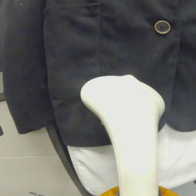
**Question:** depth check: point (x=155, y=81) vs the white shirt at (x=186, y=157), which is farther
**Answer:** The white shirt at (x=186, y=157).

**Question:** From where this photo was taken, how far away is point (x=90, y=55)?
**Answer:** 7.4 in.

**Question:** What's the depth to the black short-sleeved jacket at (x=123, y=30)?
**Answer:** 7.2 in.

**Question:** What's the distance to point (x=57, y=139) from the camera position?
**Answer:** 10.0 in.

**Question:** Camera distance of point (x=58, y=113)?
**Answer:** 8.2 in.

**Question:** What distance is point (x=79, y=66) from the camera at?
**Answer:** 7.5 in.

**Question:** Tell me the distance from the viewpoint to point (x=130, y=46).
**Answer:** 7.5 in.

